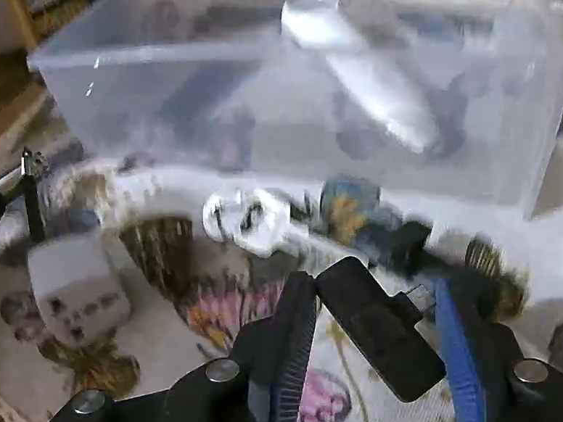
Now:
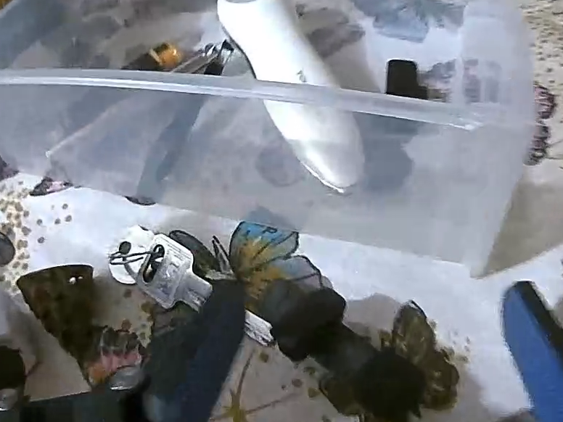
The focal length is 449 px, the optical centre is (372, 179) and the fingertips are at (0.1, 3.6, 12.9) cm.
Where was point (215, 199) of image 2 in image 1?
[299, 170]
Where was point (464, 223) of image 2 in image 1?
[517, 172]
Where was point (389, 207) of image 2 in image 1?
[457, 157]
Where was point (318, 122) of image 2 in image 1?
[393, 90]
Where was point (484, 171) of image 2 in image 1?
[531, 126]
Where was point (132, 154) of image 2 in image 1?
[215, 135]
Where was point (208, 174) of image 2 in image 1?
[290, 149]
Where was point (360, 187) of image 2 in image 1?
[429, 148]
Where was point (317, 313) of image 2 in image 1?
[408, 236]
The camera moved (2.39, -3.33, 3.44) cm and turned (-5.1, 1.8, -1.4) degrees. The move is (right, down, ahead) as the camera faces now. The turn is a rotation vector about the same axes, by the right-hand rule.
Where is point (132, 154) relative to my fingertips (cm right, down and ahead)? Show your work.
In image 1: (215, 135)
Lens distortion: too large to triangulate
Estimated depth ≈ 14.7 cm
Right of the camera ≈ -8.8 cm
Down from the camera ≈ -0.9 cm
From the fingertips = (right, down, depth) − fingertips = (-8.8, -0.9, 14.7) − (0.1, 3.6, 12.9) = (-8.9, -4.5, 1.8) cm
If I closed now, would that point be between the fingertips? no
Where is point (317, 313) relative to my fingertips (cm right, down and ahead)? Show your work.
In image 1: (408, 236)
Lens distortion: small
Corrected for the turn = (408, 236) rotated by (5.1, -1.8, 1.4) degrees = (393, 196)
Shift in y = 196 − 313 = -117 px
Pixels from centre = 196 − 179 = 17 px
Depth = (focal length × move down − pixels from centre × move ahead) / shift = (449 × (-3.33) − 17 × 3.44) / (-117) = (-1495.17 − 58.48) / (-117) = -1553.65 / (-117) = 13.3 cm
Right of the camera = (x − centre x) × depth / focal length = (317 − 372) × 13.3 / 449 = -1.6 cm
Down from the camera = (y − centre y) × depth / focal length = (313 − 179) × 13.3 / 449 = 4.0 cm
From the fingertips = (right, down, depth) − fingertips = (-1.6, 4.0, 13.3) − (0.1, 3.6, 12.9) = (-1.7, 0.4, 0.4) cm
If I closed now, would that point be between the fingertips? yes
